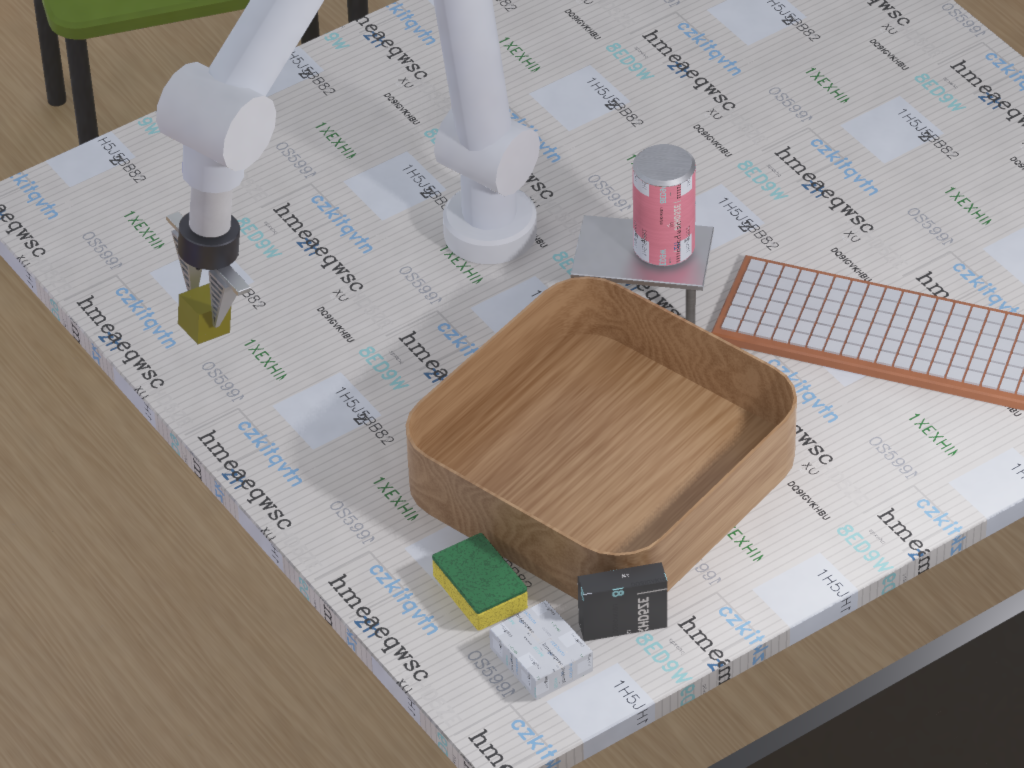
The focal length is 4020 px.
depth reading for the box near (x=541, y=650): 12.9 ft
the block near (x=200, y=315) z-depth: 13.0 ft
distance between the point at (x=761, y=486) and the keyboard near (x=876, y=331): 0.9 ft
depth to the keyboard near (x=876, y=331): 14.0 ft
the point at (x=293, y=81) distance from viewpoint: 15.1 ft
